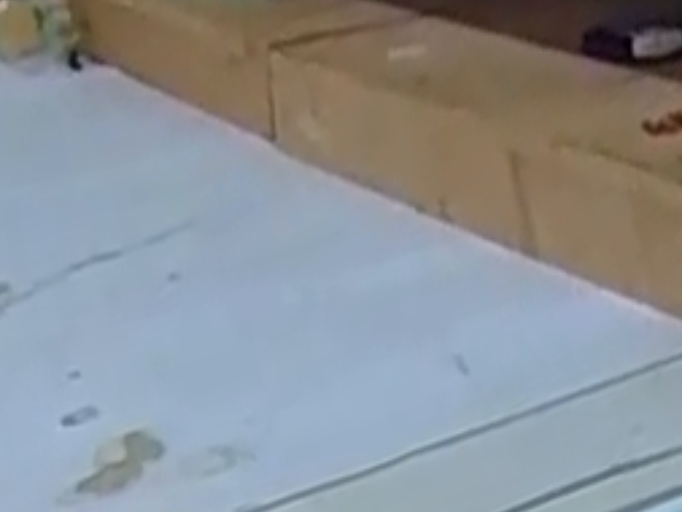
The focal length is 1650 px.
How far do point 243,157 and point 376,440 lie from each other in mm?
421

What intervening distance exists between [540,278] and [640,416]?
16.2 cm

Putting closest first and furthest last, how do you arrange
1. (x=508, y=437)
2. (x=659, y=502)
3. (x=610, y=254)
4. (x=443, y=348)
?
(x=659, y=502), (x=508, y=437), (x=443, y=348), (x=610, y=254)

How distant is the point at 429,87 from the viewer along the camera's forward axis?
0.92 meters

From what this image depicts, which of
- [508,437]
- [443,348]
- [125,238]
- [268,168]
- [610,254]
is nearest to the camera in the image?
[508,437]

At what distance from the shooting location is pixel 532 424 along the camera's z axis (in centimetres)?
63.8

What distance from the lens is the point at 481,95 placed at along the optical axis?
894 millimetres

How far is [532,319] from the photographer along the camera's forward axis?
2.428 feet

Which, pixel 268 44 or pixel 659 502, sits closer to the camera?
pixel 659 502

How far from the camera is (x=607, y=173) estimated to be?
756 millimetres

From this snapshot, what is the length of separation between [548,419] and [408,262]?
206mm

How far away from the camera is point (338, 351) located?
73.0 centimetres

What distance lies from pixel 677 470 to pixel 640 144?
0.698ft

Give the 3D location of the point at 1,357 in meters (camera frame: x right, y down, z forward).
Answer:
(-0.151, 0.045, 0.733)

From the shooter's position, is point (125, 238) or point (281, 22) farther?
point (281, 22)

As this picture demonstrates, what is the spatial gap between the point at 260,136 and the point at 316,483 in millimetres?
473

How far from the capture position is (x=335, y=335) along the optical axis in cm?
75.3

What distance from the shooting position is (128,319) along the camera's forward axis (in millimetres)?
786

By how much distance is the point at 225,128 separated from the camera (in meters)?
1.08

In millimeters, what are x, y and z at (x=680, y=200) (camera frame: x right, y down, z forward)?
(147, -24, 718)

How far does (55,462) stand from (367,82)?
0.40 meters

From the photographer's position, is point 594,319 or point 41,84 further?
point 41,84

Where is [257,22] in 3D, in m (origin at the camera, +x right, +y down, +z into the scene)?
(-0.056, -0.157, 1.108)
